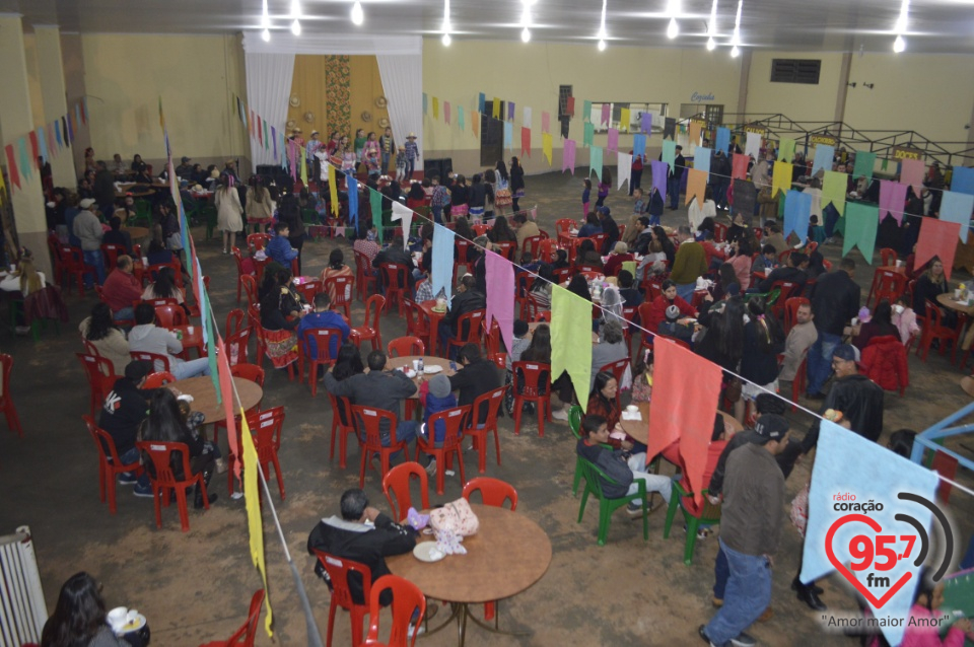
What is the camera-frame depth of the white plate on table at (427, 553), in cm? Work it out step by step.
Opposite edges: (412, 552), (444, 552)
Actual size across the line of sight ≈ 19.7 cm
Size in the image = 444 − 412 = 32 px
Focal length ≈ 790 px
Distance from the camera = focal length × actual size ÷ size in the image = 790 × 19.7 ÷ 32 = 486.3 cm
